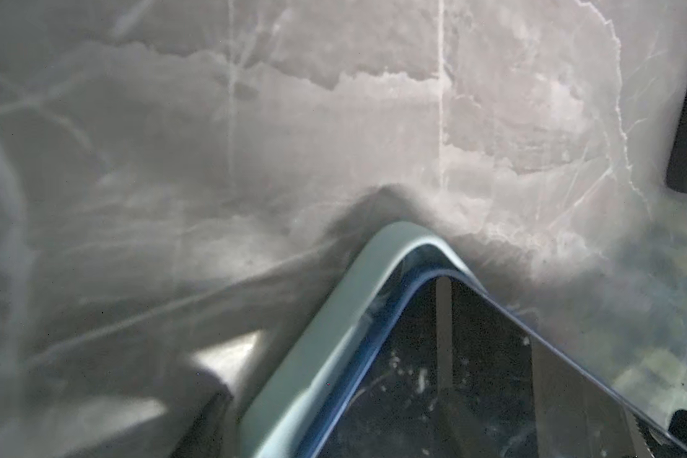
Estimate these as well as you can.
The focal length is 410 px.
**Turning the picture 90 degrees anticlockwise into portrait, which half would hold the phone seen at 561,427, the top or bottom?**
top

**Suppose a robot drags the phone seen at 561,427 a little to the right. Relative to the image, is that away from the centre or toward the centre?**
away from the centre

